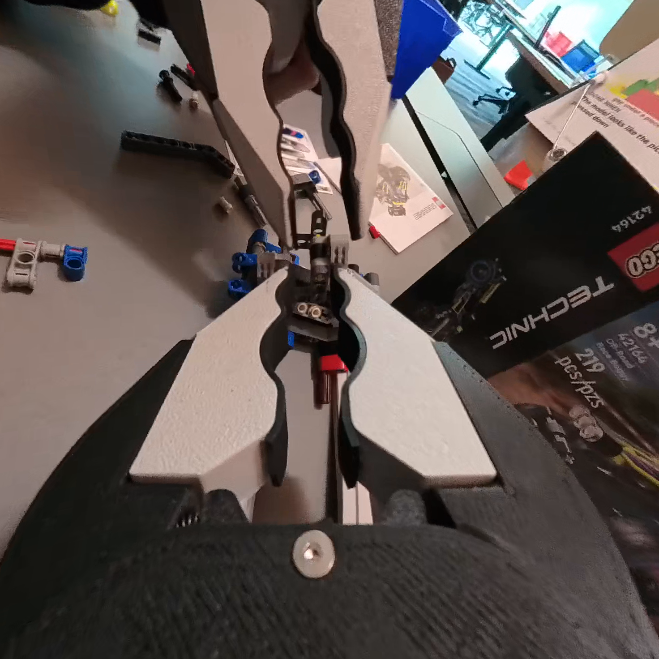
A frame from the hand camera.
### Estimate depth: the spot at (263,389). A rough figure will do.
8 cm.

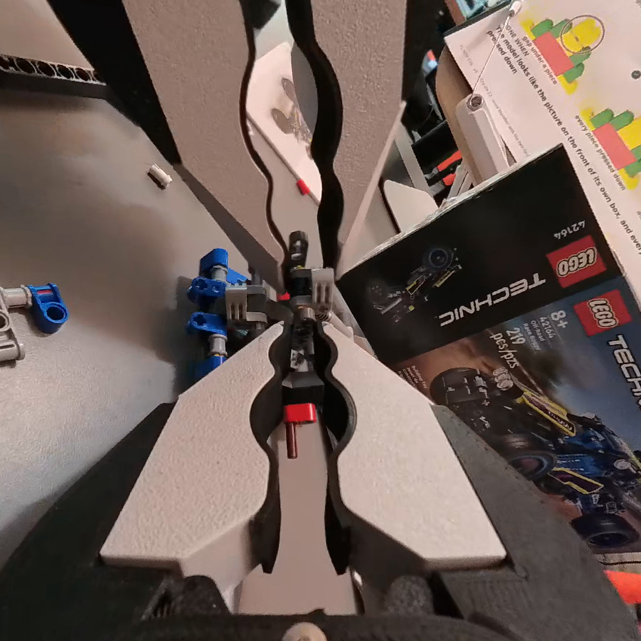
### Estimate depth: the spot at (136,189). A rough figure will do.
19 cm.

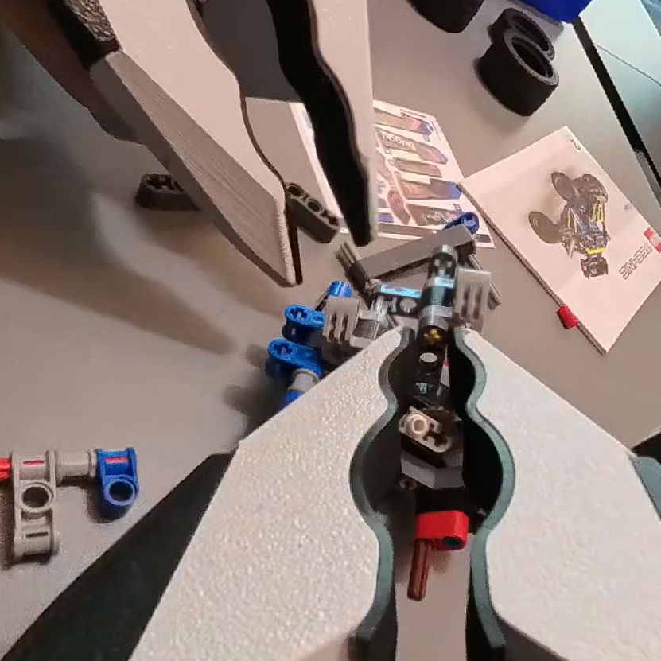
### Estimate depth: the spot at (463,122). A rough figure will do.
33 cm.

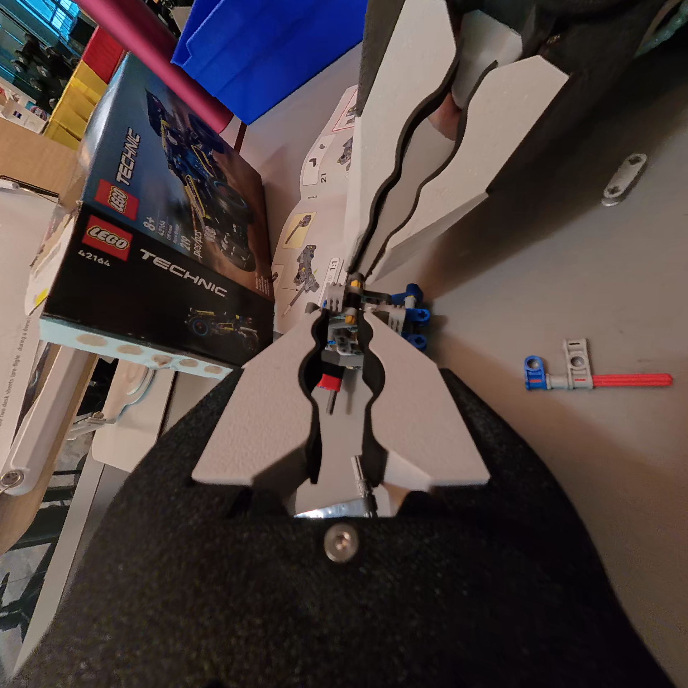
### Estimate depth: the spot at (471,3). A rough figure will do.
10 cm.

